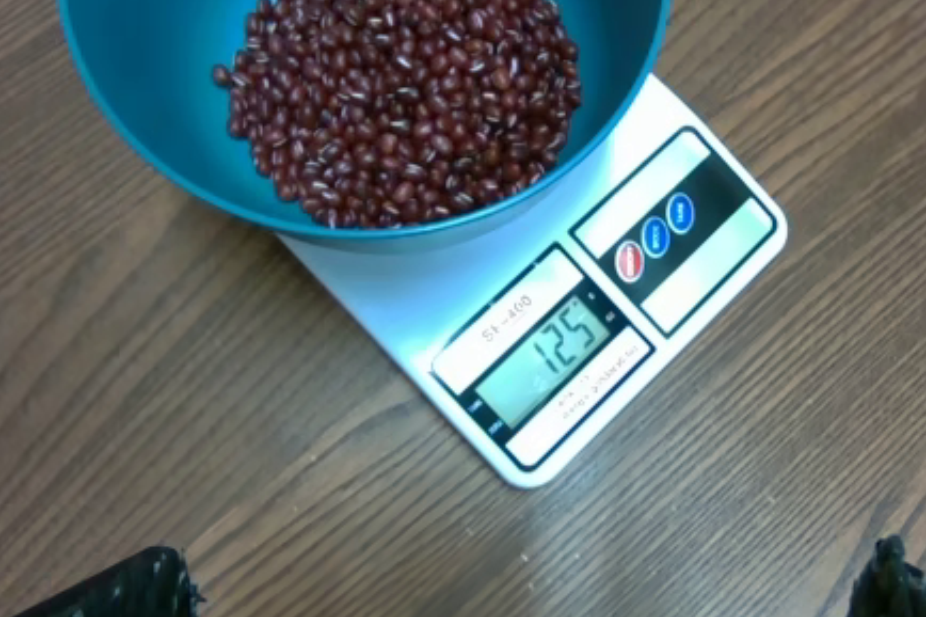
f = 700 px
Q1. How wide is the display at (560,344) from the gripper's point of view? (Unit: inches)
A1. 0.8 in

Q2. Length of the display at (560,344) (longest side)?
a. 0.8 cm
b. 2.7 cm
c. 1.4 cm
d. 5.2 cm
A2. d

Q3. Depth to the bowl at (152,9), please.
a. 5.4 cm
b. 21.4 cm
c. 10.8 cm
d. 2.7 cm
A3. b

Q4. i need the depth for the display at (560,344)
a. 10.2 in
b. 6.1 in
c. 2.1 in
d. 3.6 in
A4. a

